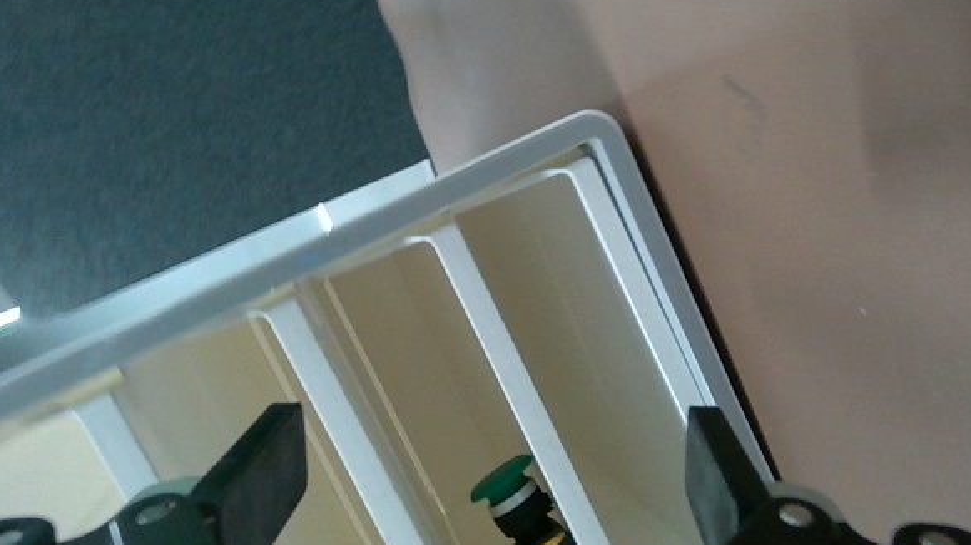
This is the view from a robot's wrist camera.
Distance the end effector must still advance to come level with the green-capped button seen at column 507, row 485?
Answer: The green-capped button seen at column 507, row 485: 16.8 cm.
